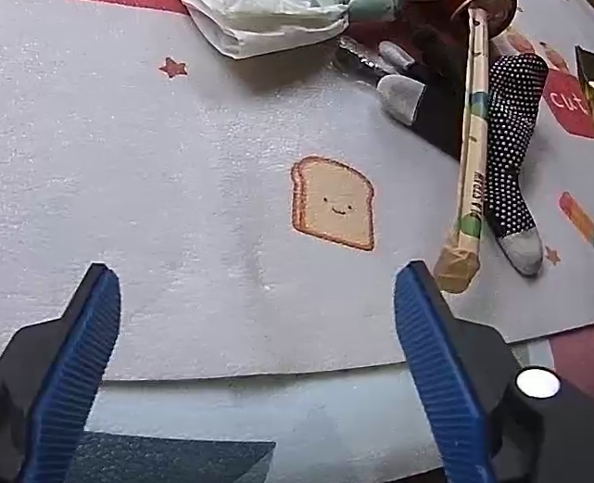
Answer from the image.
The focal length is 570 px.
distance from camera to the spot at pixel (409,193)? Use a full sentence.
The distance between the lens and the spot at pixel (409,193) is 270 millimeters.
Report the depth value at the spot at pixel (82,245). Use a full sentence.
In this image, the depth of the spot at pixel (82,245) is roughly 182 millimeters.
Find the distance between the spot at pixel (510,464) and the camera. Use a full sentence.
As far as I can tell, the spot at pixel (510,464) is 73 millimeters from the camera.
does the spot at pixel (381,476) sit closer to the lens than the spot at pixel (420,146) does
yes
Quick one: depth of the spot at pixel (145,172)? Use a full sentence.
From the lens, the spot at pixel (145,172) is about 208 millimeters away.
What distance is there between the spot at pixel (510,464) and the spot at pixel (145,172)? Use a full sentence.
In the real scene, the spot at pixel (510,464) and the spot at pixel (145,172) are separated by 170 millimeters, point to point.
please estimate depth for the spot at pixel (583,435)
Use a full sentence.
The spot at pixel (583,435) appears at a camera distance of 72 millimeters.
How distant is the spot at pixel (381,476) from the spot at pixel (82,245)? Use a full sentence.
The actual distance between the spot at pixel (82,245) and the spot at pixel (381,476) is close to 137 millimeters.
